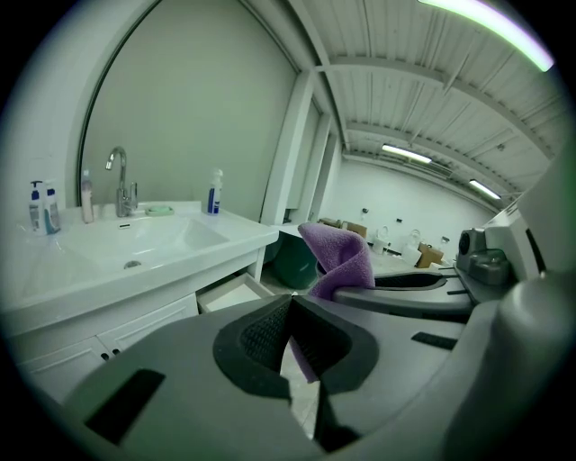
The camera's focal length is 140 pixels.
The actual distance between the spot at (x=279, y=171) and the spot at (x=294, y=223) is close to 1.2 m.
The actual distance between the spot at (x=210, y=291) and the spot at (x=317, y=141) is close to 2.6 m.
The actual distance between the spot at (x=328, y=137) and the spot at (x=280, y=179) is close to 2.3 m.
Measured from the camera, the spot at (x=317, y=141) is 2.1 m away.
From the viewpoint of this photo, the spot at (x=255, y=145) is 1.1 m away.
Between the spot at (x=294, y=223) and the spot at (x=279, y=171), the object deeper in the scene is the spot at (x=294, y=223).
The depth at the spot at (x=280, y=179) is 1.4 m.
